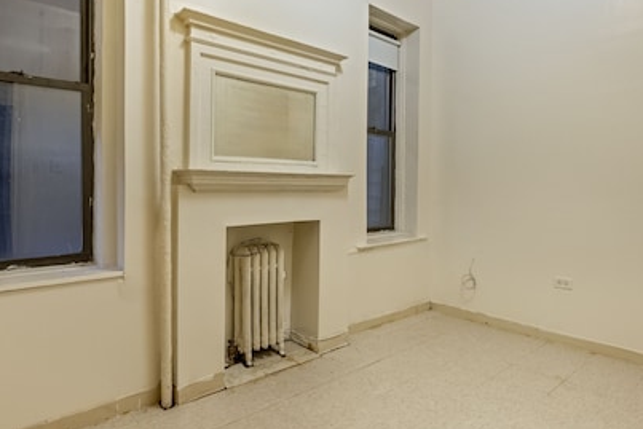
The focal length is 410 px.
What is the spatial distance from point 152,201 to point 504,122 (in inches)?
114

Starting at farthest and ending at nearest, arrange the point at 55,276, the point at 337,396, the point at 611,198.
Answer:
the point at 611,198 → the point at 337,396 → the point at 55,276

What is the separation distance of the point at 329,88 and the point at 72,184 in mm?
1807

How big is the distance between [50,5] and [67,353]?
70.8 inches

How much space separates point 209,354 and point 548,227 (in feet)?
8.92

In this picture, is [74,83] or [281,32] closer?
[74,83]

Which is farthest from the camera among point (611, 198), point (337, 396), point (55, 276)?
point (611, 198)

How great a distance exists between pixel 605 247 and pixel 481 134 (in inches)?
51.6

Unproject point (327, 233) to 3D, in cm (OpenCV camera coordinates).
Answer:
(5, 13, 307)

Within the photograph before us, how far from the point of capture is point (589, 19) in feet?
9.92

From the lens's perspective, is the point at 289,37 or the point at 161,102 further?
the point at 289,37

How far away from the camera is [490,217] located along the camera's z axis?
3.66m

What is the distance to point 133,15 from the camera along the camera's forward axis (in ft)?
7.05

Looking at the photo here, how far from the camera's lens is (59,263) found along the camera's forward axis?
2231 millimetres

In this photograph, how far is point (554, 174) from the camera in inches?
129

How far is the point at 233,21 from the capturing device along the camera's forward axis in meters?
2.43

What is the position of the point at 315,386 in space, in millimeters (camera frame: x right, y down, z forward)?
(-40, 1041, 2585)

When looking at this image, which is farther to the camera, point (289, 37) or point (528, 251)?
point (528, 251)

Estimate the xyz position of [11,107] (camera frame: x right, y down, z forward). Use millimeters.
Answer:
(-1551, -542, 2017)

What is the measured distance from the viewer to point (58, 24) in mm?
2141

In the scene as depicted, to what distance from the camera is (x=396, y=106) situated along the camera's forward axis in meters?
4.05

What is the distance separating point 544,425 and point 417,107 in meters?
2.75

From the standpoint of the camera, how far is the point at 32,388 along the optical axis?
6.41 ft
